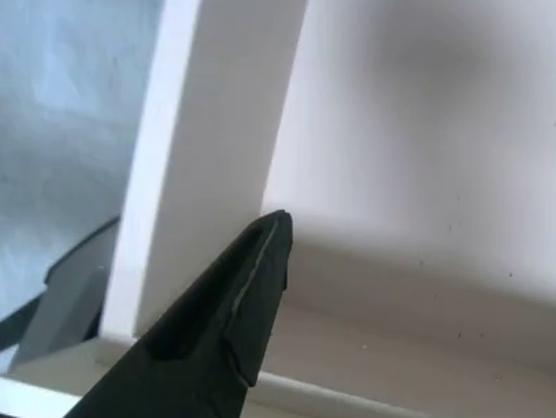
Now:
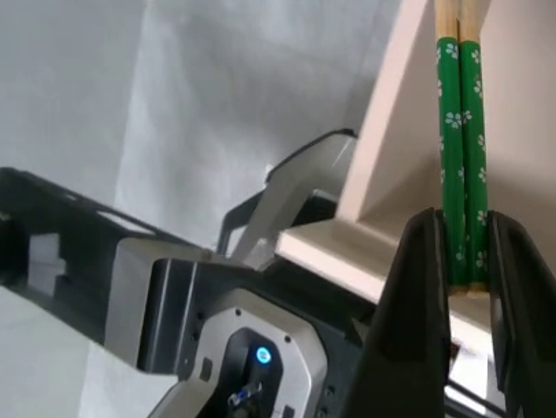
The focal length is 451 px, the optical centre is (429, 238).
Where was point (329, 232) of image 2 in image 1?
[92, 355]
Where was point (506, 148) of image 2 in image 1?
[333, 207]
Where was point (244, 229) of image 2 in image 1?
[15, 350]
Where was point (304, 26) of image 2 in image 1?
[95, 88]
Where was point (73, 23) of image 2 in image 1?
out of view
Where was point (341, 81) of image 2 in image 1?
hidden
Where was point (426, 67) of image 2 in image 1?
[216, 123]
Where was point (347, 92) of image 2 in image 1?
hidden
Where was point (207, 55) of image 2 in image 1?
out of view
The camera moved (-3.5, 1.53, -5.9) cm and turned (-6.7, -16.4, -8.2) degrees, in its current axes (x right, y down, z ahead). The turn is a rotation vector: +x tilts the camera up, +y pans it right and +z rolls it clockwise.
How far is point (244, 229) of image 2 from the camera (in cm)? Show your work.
In image 1: (15, 350)
Lens distortion: small
Corrected for the turn = (15, 350) rotated by (6.7, 16.4, 8.2) degrees = (205, 240)
Shift in x = 205 − 244 = -39 px
Pixels from centre = 205 − 429 = -224 px
Depth = (focal length × move right − pixels from centre × move ahead) / shift = (451 × (-3.5) − (-224) × (-5.9)) / (-39) = (-1578.5 − 1321.6) / (-39) = -2900.1 / (-39) = 74.4 cm
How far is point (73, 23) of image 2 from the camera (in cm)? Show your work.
In image 1: out of view, so can't triangulate
Depth ≈ 89.7 cm
